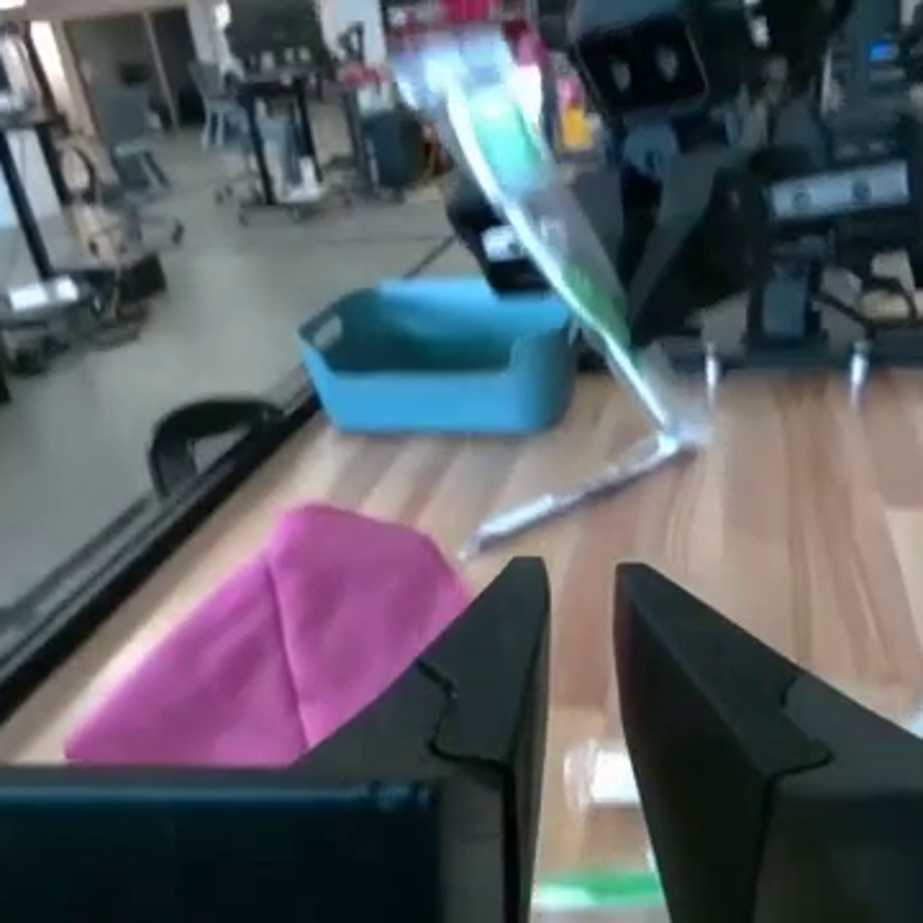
[INFO] tool-frame planar TCP move to the cloth @ (x=283, y=644): Left 0.118 meters / down 0.161 meters.
[INFO] Fingers up or down in cam image for the toothbrush @ (x=552, y=234): Up.
[INFO] sensor-to-toothbrush @ (x=552, y=234) distance: 0.233 meters.
